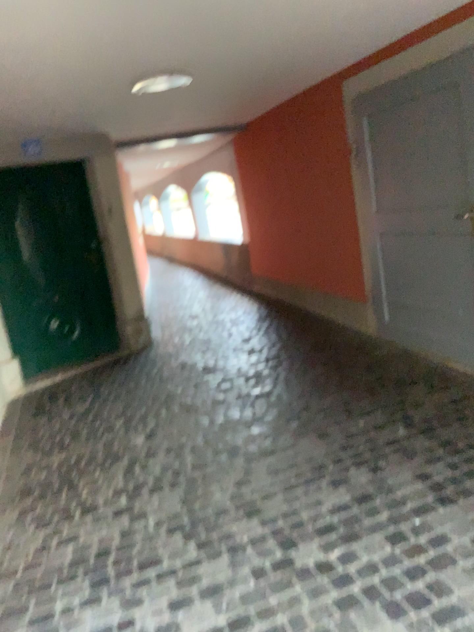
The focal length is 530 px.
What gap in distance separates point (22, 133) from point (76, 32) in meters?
1.73

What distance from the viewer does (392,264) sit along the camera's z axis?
394 centimetres

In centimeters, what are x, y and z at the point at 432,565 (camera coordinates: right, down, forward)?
(70, 92, 191)

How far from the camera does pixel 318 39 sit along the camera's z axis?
3.11m

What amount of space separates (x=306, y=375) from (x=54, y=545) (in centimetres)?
211

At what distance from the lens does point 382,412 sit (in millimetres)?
3131

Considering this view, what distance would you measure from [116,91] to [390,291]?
94.2 inches

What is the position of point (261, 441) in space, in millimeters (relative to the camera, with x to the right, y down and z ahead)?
(146, 748, 3002)

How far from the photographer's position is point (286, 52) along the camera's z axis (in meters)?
3.16

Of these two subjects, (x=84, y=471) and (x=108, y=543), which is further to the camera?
(x=84, y=471)

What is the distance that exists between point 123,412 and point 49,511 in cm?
119

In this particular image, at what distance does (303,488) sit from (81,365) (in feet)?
9.84

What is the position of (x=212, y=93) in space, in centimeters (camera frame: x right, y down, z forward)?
(-17, -153, 380)

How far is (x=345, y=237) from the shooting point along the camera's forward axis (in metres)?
4.48

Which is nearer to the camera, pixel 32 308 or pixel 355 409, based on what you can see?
pixel 355 409

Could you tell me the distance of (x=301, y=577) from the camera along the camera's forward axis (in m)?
1.93

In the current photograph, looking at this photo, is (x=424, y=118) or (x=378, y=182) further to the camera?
(x=378, y=182)

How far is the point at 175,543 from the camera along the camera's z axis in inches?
88.3

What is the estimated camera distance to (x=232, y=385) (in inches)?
157

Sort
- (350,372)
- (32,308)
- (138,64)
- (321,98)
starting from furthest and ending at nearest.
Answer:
(32,308) → (321,98) → (350,372) → (138,64)

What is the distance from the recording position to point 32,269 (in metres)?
4.79

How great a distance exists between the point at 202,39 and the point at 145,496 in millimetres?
2303

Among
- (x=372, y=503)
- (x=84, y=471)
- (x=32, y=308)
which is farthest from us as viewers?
(x=32, y=308)
